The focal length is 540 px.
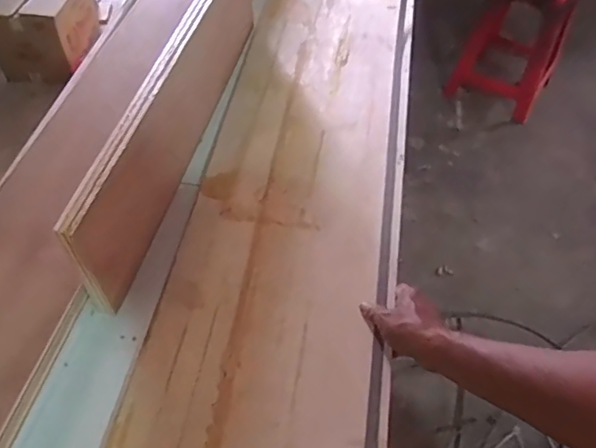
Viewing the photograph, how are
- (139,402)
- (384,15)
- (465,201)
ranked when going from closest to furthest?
1. (139,402)
2. (384,15)
3. (465,201)

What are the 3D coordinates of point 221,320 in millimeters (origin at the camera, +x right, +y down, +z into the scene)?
(-102, 128, 699)

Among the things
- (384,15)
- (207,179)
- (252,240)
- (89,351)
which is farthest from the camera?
(384,15)

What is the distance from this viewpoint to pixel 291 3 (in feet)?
4.04

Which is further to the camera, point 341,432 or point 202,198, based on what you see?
point 202,198

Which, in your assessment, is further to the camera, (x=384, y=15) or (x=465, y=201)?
(x=465, y=201)

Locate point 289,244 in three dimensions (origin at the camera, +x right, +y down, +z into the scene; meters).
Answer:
(-0.014, 0.030, 0.788)

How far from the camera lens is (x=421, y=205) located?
1899 mm

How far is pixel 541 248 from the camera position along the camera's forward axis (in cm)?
186.0

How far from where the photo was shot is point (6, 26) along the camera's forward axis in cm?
229.7

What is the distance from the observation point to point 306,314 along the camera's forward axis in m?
0.71

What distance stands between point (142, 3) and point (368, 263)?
26.93 inches

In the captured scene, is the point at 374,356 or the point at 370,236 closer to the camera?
the point at 374,356

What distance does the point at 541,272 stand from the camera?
5.941 feet

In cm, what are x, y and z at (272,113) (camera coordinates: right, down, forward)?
(-4.7, -19.7, 97.9)

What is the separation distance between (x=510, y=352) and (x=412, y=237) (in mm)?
1293

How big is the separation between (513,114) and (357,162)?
161.0 centimetres

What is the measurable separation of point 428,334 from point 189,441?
0.29m

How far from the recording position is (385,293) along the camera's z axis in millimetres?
734

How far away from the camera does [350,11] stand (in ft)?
3.98

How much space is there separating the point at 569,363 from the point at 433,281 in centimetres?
126.6

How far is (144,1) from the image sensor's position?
1056 mm

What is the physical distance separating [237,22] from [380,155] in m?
0.37
